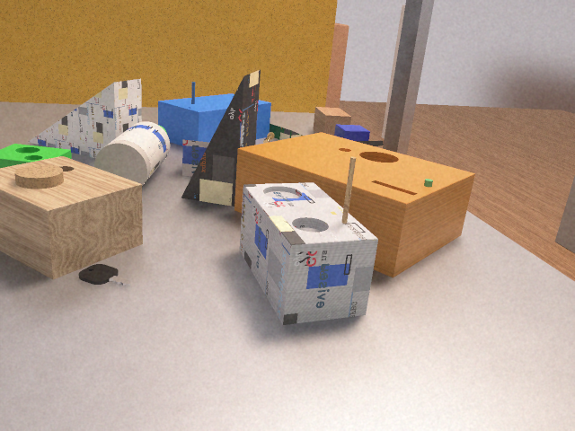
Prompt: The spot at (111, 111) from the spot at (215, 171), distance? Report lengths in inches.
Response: Roughly 8 in.

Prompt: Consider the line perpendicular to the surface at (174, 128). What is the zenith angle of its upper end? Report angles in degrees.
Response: Roughly 90°.

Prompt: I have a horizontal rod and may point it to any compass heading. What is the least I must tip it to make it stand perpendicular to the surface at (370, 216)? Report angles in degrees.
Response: Roughly 0°.

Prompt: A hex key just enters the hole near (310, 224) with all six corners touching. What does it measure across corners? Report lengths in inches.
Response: Roughly 1 in.

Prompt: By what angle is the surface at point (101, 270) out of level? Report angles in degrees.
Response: Roughly 0°.

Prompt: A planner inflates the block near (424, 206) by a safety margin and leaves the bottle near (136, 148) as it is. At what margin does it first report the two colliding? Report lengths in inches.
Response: Roughly 4 in.

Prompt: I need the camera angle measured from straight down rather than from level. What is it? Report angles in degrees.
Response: Roughly 68°.

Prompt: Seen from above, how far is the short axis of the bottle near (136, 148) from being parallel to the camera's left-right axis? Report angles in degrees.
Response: Roughly 1°.

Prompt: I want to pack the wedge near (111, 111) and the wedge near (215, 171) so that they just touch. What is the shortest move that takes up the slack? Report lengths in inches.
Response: Roughly 5 in.

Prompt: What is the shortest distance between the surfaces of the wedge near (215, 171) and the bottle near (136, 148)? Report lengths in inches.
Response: Roughly 2 in.

